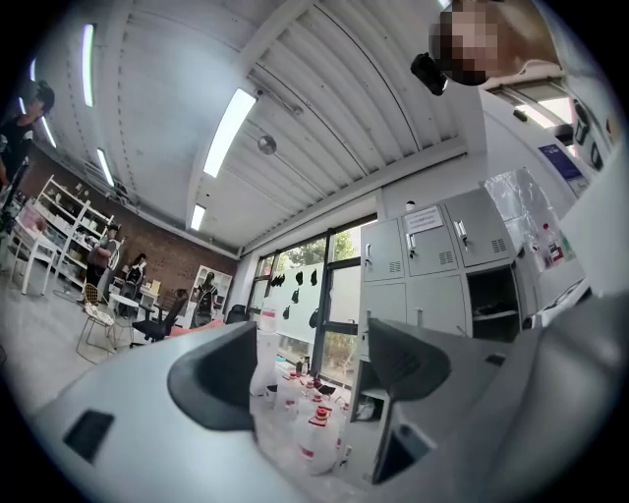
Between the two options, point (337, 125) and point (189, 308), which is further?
point (189, 308)

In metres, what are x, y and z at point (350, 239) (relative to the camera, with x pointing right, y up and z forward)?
(0.539, 0.179, 2.217)

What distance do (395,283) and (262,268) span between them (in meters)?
3.637

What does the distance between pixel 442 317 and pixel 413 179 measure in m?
1.533

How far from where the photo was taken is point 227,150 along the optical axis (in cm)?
125.8

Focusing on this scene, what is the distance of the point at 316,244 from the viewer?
2709 mm

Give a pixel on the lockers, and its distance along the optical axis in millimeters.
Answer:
(431, 255), 682 millimeters

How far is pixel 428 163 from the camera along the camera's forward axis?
49.34 inches

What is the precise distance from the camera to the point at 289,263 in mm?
3094

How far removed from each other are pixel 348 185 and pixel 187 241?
174.01 inches

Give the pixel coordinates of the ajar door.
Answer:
(363, 445)

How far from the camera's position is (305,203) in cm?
248.1

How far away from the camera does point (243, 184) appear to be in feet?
7.047

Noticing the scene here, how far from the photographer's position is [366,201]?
184.8 cm

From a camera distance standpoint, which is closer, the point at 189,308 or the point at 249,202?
the point at 249,202

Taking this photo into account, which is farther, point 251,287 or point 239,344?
point 251,287

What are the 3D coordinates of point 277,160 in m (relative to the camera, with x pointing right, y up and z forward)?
(-0.488, 1.188, 1.741)

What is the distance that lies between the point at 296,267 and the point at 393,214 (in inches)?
77.30

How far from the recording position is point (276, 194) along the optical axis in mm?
2320
